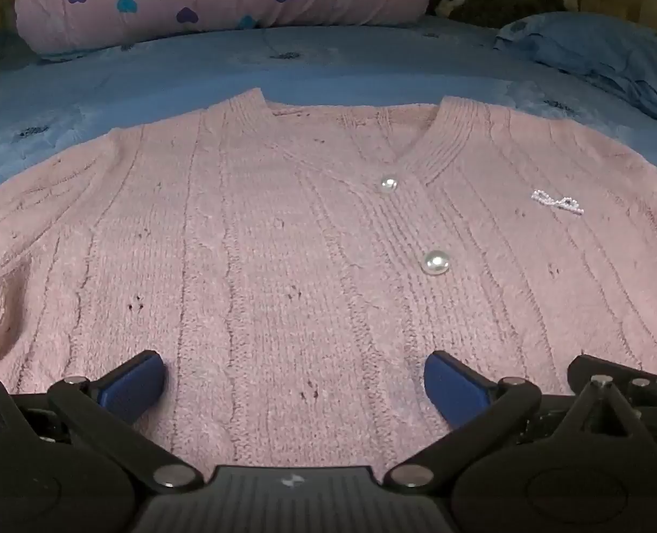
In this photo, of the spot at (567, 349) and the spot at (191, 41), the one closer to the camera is the spot at (567, 349).
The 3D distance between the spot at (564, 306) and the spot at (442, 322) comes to 0.066 metres.
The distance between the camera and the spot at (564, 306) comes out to 0.167 metres.
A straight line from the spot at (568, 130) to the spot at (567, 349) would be 0.248 metres long.
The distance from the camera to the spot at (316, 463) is 0.118 metres.
